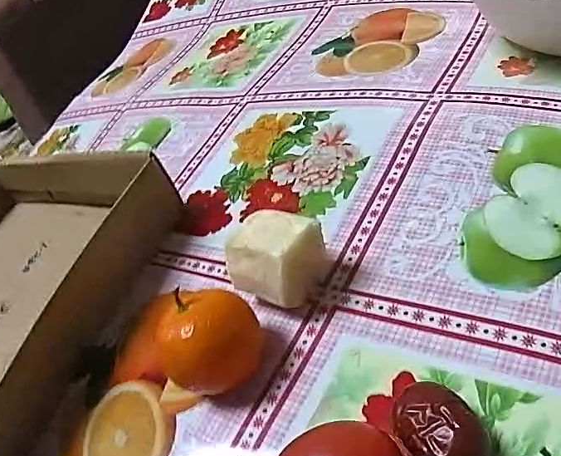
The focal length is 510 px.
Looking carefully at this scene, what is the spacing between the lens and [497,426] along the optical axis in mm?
126

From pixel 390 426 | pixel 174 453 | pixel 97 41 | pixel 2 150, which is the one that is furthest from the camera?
pixel 2 150

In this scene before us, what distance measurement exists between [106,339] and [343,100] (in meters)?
0.171

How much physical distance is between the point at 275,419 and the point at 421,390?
52mm

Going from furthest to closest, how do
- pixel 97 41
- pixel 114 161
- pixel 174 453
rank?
pixel 97 41
pixel 114 161
pixel 174 453

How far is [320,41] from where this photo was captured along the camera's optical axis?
34.1 centimetres

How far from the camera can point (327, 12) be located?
1.203ft

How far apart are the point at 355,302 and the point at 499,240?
56mm

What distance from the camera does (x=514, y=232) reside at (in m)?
0.170

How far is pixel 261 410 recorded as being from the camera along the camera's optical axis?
0.161m

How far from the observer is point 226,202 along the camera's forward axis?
251mm

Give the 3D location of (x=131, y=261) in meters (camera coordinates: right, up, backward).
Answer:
(-0.069, -0.013, -0.232)

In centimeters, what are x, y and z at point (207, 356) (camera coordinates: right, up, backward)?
(-2.4, -4.0, -15.7)

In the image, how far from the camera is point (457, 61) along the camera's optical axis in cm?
26.4

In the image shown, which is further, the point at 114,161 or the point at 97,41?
the point at 97,41

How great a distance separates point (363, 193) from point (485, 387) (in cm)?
10.2

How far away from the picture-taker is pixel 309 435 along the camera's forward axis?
121 millimetres

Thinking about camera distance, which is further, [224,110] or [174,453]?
[224,110]

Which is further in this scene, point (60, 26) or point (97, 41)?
point (97, 41)

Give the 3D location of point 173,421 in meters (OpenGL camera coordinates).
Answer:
(-0.040, -0.068, -0.172)

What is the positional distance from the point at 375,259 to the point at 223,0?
35.9cm

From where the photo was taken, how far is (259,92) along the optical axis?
318mm
